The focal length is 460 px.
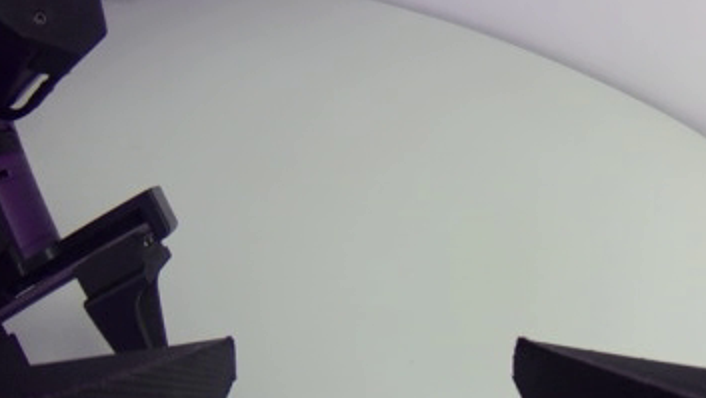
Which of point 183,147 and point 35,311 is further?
point 183,147

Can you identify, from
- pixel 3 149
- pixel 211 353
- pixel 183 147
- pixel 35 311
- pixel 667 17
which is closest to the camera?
pixel 211 353

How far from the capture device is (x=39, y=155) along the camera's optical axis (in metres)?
0.480

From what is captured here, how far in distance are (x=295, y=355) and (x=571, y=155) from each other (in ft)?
1.314

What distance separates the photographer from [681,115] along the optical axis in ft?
2.034

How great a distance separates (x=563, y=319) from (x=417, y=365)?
0.447 ft

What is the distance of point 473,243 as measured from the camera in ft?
1.325

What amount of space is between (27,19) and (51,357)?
0.305 meters

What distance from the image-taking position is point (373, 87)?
1.920ft

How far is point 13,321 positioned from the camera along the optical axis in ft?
1.041

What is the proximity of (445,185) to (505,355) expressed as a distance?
7.51 inches

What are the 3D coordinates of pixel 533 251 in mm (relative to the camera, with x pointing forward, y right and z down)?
(400, 168, 47)

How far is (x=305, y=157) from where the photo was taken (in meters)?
0.479

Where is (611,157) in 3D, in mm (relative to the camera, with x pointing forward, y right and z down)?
(515, 328, -59)

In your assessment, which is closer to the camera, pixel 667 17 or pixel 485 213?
pixel 485 213

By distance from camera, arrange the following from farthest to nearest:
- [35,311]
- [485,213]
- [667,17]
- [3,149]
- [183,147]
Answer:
[667,17], [183,147], [485,213], [35,311], [3,149]

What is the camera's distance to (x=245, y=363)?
1.029ft

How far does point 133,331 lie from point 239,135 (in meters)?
0.367

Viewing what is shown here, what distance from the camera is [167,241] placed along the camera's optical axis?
39.2 cm

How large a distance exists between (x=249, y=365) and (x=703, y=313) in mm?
430

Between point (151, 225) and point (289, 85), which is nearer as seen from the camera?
point (151, 225)

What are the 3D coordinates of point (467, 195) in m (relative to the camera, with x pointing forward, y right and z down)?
(0.448, 0.114, -0.005)

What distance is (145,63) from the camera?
635 mm
